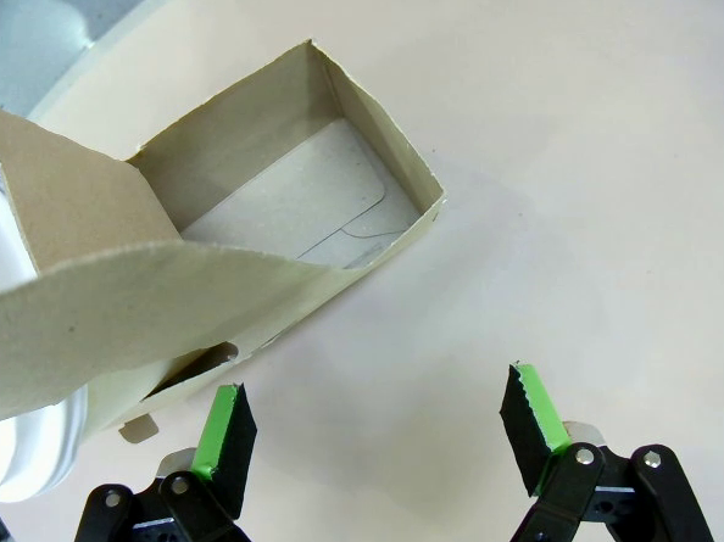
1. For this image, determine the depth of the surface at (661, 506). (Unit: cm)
The surface at (661, 506) sits about 6.9 centimeters away.
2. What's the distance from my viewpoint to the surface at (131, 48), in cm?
The camera is 27.2 centimeters from the surface at (131, 48).
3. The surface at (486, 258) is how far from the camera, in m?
0.234 meters from the camera.
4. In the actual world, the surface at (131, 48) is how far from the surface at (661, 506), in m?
Straight line: 0.382 meters.
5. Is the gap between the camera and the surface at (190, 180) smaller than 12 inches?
Yes
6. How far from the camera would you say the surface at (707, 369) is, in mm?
Around 212 millimeters.
